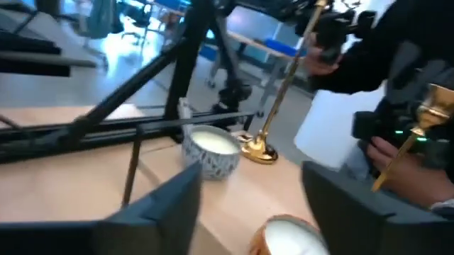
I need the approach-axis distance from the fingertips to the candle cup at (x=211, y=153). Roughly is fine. 0.10 m
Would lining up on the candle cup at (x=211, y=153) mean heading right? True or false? false
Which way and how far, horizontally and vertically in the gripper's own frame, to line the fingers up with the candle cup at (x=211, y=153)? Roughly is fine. 0.03 m left; 0.04 m down
